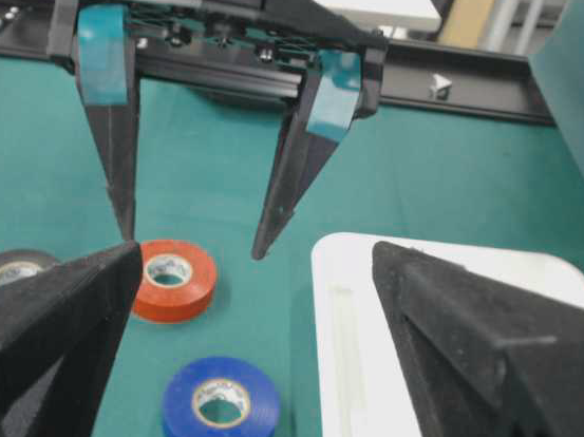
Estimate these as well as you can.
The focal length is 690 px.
1. Need depth of point column 350, row 203 from the camera. Tell me briefly.
Roughly 64.7 centimeters from the viewpoint.
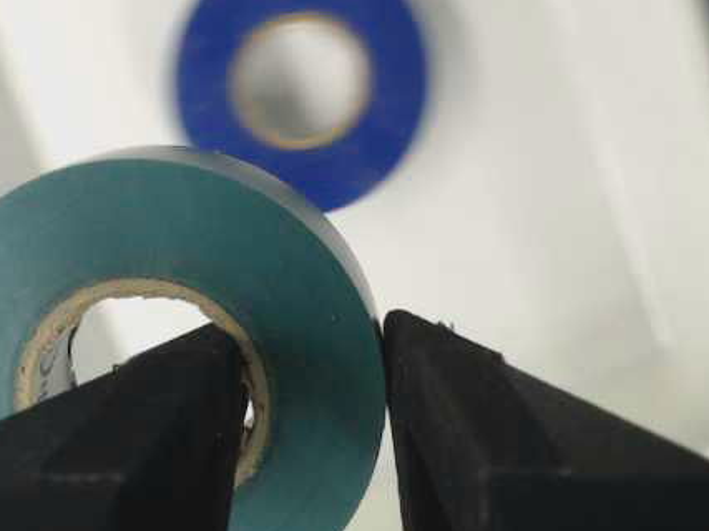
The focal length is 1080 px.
2. Need depth of point column 367, row 258 from the camera. Tell me briefly.
Roughly 32.6 centimeters from the viewpoint.
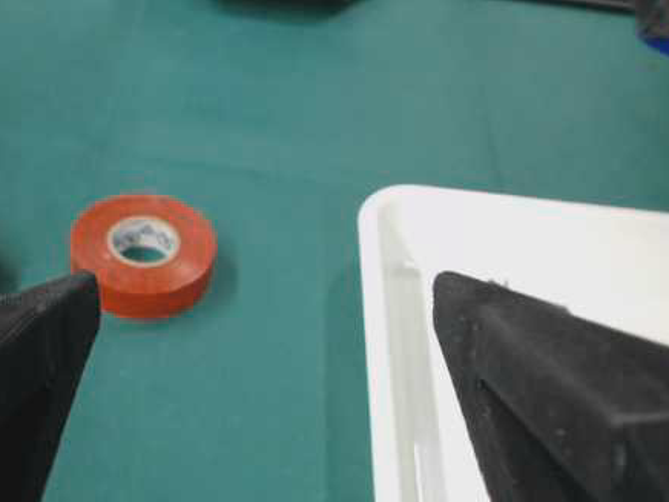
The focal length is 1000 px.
3. Need depth of point column 479, row 401 from the camera. Tell me briefly.
Roughly 13.6 centimeters from the viewpoint.
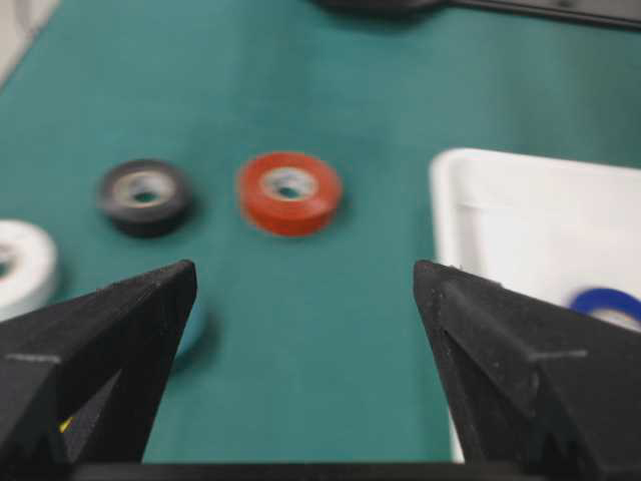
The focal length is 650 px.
4. Need depth of point column 462, row 252 from the camera. Tell me briefly.
Roughly 47.5 centimeters from the viewpoint.
